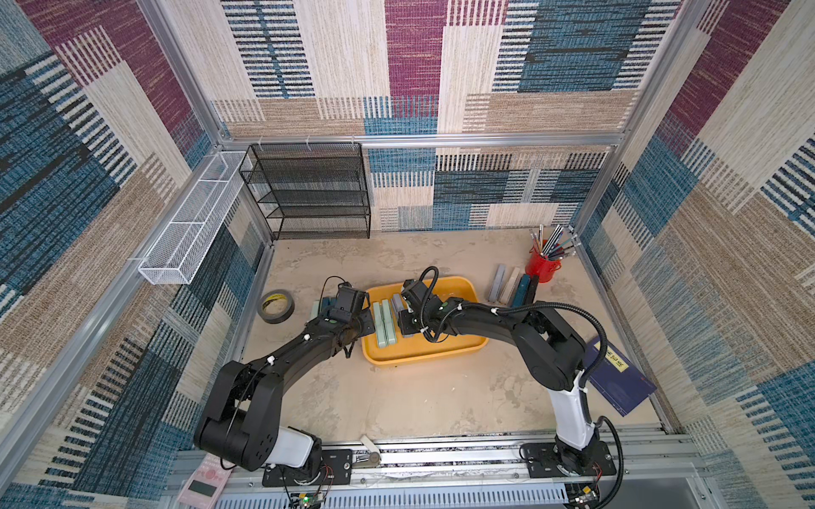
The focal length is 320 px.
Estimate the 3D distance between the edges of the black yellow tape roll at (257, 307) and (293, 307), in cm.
11.6
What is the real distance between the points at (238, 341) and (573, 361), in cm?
94.5
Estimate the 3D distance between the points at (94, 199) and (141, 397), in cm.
40.9
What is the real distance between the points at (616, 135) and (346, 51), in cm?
80.2
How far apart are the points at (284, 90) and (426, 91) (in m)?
0.378
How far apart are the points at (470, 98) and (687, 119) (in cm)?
51.6
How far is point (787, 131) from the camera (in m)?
0.558
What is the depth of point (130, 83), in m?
0.656
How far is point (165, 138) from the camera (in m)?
0.754
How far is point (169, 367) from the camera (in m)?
0.755
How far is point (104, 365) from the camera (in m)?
0.595
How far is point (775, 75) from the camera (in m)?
0.576
